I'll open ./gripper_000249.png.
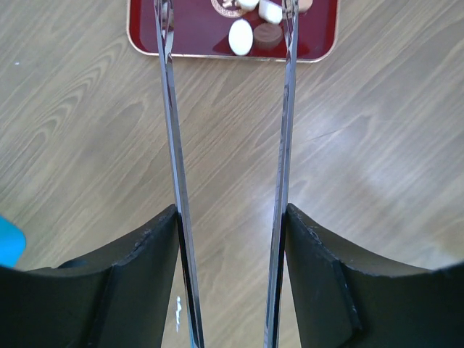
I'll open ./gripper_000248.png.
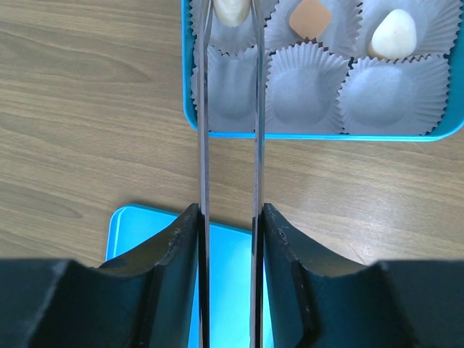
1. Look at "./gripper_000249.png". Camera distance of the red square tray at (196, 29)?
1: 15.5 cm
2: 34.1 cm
2: 34.1 cm
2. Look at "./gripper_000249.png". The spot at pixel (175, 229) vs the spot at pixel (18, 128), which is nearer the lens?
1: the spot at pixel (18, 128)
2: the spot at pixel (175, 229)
2: the spot at pixel (175, 229)
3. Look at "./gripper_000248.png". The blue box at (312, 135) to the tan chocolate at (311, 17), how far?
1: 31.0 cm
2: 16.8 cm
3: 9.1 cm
3: 9.1 cm
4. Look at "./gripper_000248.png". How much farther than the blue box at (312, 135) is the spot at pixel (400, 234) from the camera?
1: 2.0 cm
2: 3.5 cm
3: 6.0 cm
3: 6.0 cm
